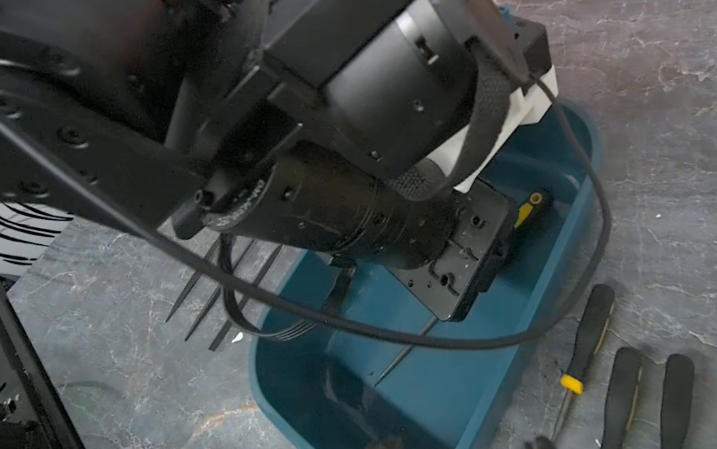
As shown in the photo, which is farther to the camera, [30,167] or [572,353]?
[572,353]

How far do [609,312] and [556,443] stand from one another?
0.076 metres

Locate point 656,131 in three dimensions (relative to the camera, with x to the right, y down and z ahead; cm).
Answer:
(21.9, -6.4, 29.5)

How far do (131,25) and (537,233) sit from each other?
10.26 inches

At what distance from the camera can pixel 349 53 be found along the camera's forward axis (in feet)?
0.441

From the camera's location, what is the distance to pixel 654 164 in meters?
0.287

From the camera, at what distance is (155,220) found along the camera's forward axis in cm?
15.5

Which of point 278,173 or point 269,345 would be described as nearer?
point 278,173

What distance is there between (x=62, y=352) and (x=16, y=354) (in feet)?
0.220

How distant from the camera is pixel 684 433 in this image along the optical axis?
20.4 cm

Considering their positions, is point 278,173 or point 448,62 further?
point 278,173

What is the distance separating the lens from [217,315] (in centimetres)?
44.5

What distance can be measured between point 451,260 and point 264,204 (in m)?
0.101

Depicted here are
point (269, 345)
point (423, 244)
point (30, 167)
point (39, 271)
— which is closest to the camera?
point (30, 167)

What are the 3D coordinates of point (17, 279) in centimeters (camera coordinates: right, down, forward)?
(-42.8, 6.3, 70.9)

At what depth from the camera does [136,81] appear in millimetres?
133

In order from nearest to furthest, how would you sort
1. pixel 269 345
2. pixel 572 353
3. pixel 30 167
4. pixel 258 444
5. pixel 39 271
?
pixel 30 167 → pixel 572 353 → pixel 269 345 → pixel 258 444 → pixel 39 271

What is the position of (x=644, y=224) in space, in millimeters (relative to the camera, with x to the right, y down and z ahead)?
(190, 0, 272)

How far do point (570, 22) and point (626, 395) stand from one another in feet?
1.040

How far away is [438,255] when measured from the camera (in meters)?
0.227

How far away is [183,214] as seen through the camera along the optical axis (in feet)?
0.595

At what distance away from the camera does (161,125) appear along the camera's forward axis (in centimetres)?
14.4

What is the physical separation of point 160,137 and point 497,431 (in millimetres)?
229
